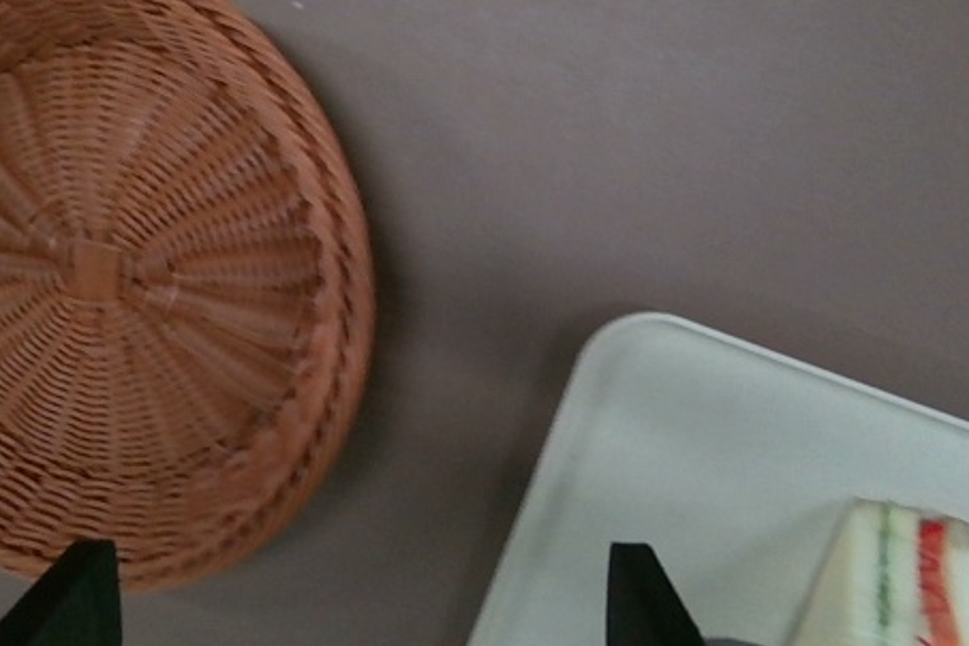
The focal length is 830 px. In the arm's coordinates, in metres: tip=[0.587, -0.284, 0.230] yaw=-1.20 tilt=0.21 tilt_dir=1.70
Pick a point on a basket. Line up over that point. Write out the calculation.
Basket: pixel (80, 266)
Going straight down, the gripper lands at: (504, 343)
Offset right in the picture ≈ -0.211 m
Offset up in the picture ≈ 0.036 m
Picture right, in the arm's axes = (cos(yaw), sin(yaw)) = (cos(-1.20), sin(-1.20)) = (0.362, -0.932)
Picture up, in the arm's axes = (-sin(yaw), cos(yaw)) = (0.932, 0.362)
Move = offset right × picture right + offset up × picture up = -0.211 × (0.362, -0.932) + 0.036 × (0.932, 0.362) = (-0.043, 0.210) m
New position = tip + move = (0.587, -0.284) + (-0.043, 0.210) = (0.544, -0.074) m
Length of the move = √((-0.043)² + 0.210²) = 0.214 m
Already lined up (within 0.02 m)? 0.214 ≥ 0.02, so no
